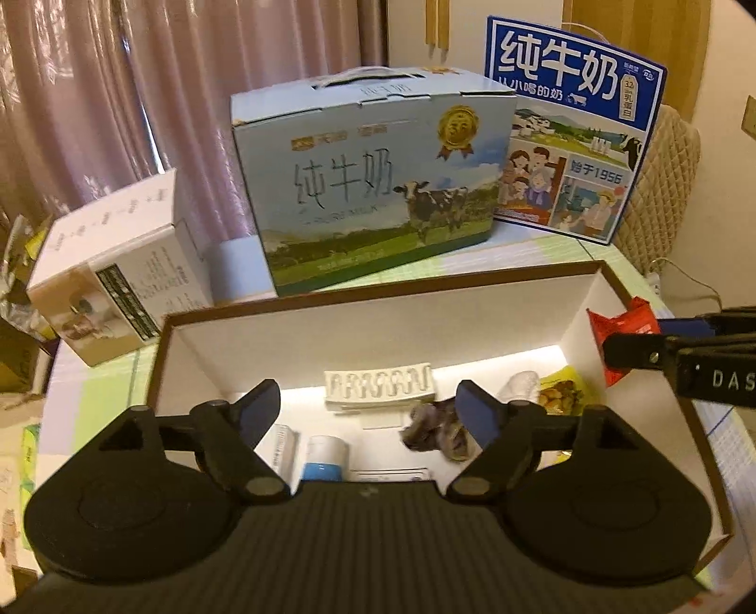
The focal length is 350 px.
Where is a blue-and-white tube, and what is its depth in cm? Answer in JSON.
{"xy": [326, 458], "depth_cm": 24.1}
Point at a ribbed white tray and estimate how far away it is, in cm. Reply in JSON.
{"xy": [381, 385], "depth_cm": 26.3}
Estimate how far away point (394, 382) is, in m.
0.264
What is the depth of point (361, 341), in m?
0.266
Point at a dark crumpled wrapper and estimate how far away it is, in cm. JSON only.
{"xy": [435, 432], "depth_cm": 24.1}
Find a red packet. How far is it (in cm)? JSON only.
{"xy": [621, 326], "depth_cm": 16.2}
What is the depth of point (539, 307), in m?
0.270
